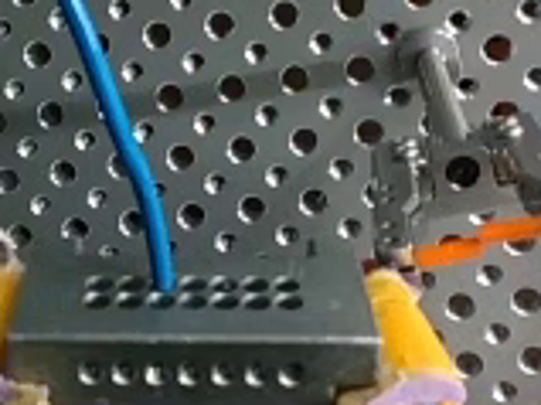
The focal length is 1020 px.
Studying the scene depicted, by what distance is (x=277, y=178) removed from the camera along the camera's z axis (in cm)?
33.0

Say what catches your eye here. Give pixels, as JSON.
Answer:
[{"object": "connector", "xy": [188, 359]}]

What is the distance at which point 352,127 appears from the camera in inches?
12.56

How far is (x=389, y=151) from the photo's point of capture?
206 mm

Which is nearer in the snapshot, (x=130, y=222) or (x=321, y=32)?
(x=321, y=32)

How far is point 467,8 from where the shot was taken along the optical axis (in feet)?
1.00

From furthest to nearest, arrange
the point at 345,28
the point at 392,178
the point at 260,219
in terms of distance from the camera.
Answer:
the point at 260,219
the point at 345,28
the point at 392,178

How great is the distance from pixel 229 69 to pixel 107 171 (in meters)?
0.05

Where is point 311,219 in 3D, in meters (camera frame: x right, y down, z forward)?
(0.013, 0.005, 0.330)

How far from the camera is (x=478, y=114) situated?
0.32 metres

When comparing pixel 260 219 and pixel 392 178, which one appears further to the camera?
pixel 260 219

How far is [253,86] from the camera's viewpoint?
318 millimetres

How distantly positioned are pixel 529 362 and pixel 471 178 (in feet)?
0.53

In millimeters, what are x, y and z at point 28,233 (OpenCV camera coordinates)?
(-83, 11, 346)

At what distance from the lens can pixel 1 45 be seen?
1.054 feet

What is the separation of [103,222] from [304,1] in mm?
98

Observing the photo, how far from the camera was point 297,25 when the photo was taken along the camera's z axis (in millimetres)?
311

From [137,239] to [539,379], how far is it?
0.445ft
